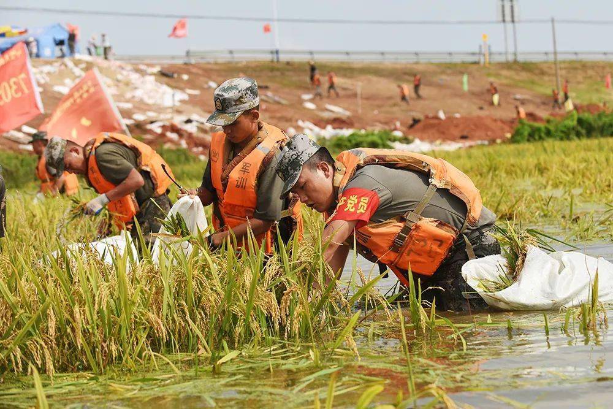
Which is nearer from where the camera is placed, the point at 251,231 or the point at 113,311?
the point at 113,311

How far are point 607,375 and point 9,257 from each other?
263cm

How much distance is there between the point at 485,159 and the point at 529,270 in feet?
32.1

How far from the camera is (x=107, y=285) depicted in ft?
13.0

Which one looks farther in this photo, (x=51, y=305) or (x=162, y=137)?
(x=162, y=137)

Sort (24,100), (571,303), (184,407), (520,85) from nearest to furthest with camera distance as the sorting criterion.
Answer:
(184,407) < (571,303) < (24,100) < (520,85)

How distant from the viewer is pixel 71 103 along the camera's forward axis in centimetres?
1155

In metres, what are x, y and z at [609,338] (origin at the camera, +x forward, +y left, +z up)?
(4.09, -1.24, -0.55)

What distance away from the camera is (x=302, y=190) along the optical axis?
4.60 meters

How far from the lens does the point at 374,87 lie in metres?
50.1

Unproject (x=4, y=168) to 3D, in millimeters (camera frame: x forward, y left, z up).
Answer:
(21797, 6622, 793)

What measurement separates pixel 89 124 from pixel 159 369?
318 inches

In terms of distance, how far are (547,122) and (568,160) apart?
447 inches

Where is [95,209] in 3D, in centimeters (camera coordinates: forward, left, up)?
(662, 140, -3)

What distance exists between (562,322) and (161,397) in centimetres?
196

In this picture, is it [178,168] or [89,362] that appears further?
[178,168]

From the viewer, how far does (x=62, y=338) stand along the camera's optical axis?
154 inches

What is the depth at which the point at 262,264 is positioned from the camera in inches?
181

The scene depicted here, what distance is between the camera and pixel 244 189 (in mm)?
5277

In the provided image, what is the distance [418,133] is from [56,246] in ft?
103

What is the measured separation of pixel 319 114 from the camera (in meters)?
42.1

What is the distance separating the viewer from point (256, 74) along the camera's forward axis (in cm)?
4894

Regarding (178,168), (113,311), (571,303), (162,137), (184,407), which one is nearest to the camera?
(184,407)
